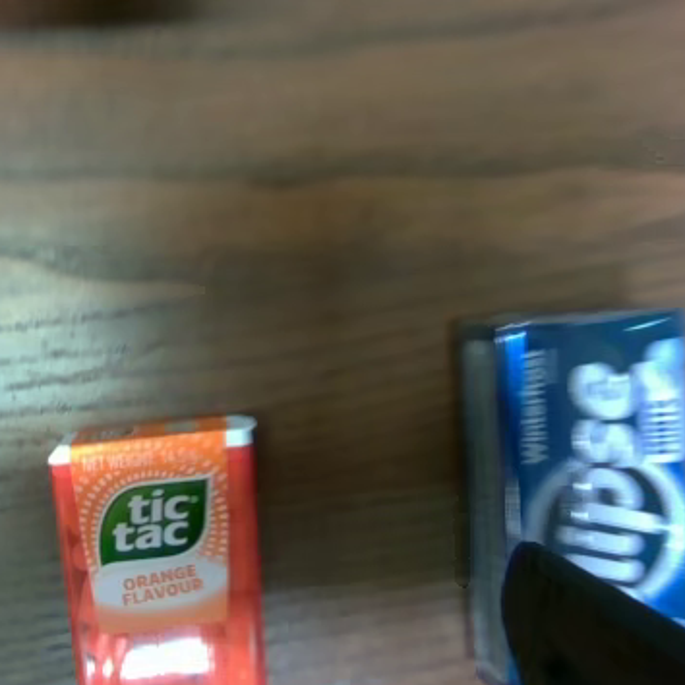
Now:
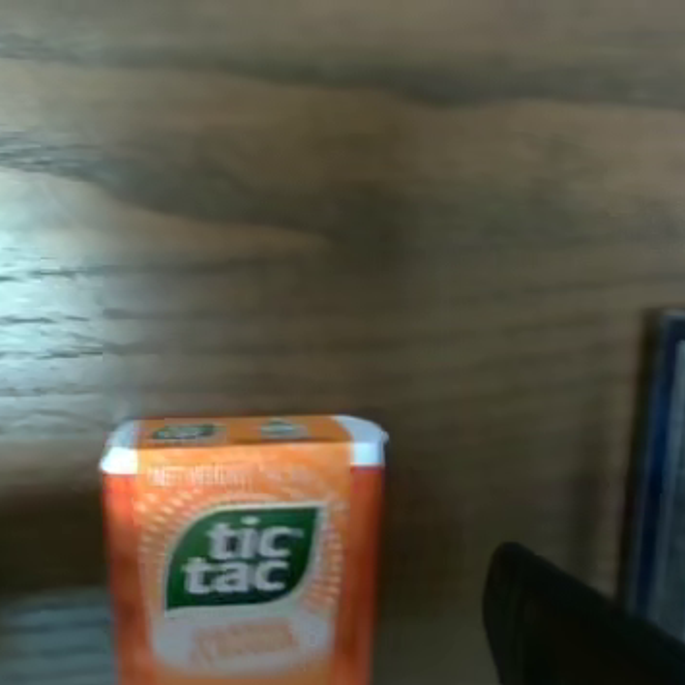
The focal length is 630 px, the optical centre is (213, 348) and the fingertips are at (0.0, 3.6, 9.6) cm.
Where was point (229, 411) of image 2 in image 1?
[146, 418]
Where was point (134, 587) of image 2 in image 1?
[77, 548]
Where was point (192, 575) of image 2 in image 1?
[118, 537]
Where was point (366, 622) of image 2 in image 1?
[252, 565]
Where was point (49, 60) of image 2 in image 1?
out of view
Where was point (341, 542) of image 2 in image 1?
[226, 504]
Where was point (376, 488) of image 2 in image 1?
[248, 462]
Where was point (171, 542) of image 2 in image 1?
[101, 513]
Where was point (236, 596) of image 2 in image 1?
[152, 551]
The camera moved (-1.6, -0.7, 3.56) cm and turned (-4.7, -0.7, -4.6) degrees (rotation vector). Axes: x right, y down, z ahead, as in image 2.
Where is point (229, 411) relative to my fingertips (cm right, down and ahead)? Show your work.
In image 1: (146, 418)
Lens distortion: small
Without the rotation = (146, 418) rotated by (4.7, 0.7, 4.6) degrees = (151, 361)
Parallax in x = 151 - 229 = -78 px
Pixels from centre = 151 - 213 = -62 px
Depth = (focal length × move right - pixels from centre × move ahead) / parallax = (630 × (-1.6) - (-62) × 3.56) / (-78) = (-1008 - (-220.72)) / (-78) = -787.28 / (-78) = 10.1 cm
Right of the camera = (x - centre x) × depth / focal length = (229 - 213) × 10.1 / 630 = 0.3 cm
Down from the camera = (y - centre y) × depth / focal length = (411 - 348) × 10.1 / 630 = 1.0 cm
From the fingertips = (right, down, depth) - fingertips = (0.3, 1.0, 10.1) - (0.0, 3.6, 9.6) = (0.3, -2.6, 0.5) cm
Between the fingers? no
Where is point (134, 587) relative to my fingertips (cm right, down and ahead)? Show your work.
In image 1: (77, 548)
Lens distortion: small
Without the rotation = (77, 548) rotated by (4.7, 0.7, 4.6) degrees = (75, 481)
Parallax in y = 481 - 587 = -106 px
Pixels from centre = 481 - 348 = 133 px
Depth = (focal length × move down - pixels from centre × move ahead) / parallax = (630 × (-0.7) - 133 × 3.56) / (-106) = (-441 - 473.48) / (-106) = -914.48 / (-106) = 8.6 cm
Right of the camera = (x - centre x) × depth / focal length = (134 - 213) × 8.6 / 630 = -1.1 cm
Down from the camera = (y - centre y) × depth / focal length = (587 - 348) × 8.6 / 630 = 3.3 cm
From the fingertips = (right, down, depth) - fingertips = (-1.1, 3.3, 8.6) - (0.0, 3.6, 9.6) = (-1.1, -0.3, -1.0) cm
Between the fingers? yes
